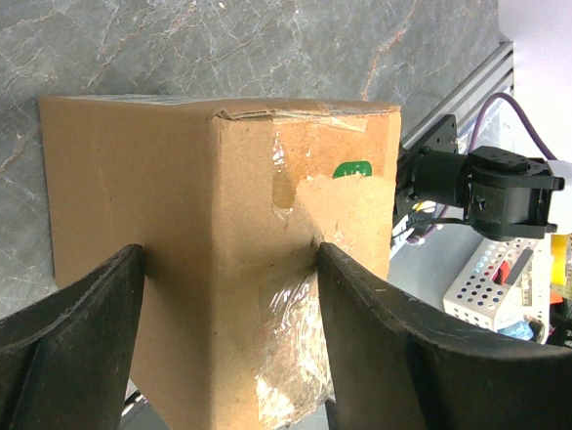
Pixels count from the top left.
Q1. Which way should a virtual pan shift the view, right or left, so that the box at [194, 178] drifts toward the edge?
A1. Right.

Q2. One statement says the box at [194, 178] is right of the image centre; another says it is left. Which should be rejected, the first or the second?
A2. The first.

